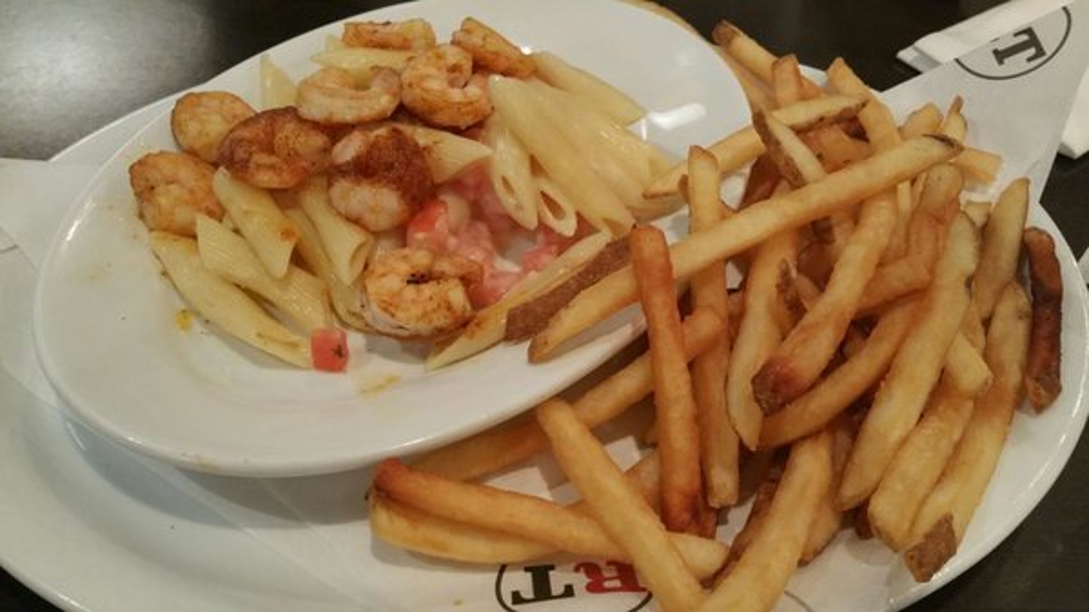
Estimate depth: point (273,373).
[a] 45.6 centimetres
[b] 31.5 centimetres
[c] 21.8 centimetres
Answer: a
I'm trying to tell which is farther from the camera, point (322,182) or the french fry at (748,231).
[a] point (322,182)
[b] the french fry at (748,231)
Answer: a
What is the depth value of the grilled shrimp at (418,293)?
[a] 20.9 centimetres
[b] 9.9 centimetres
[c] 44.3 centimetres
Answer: c
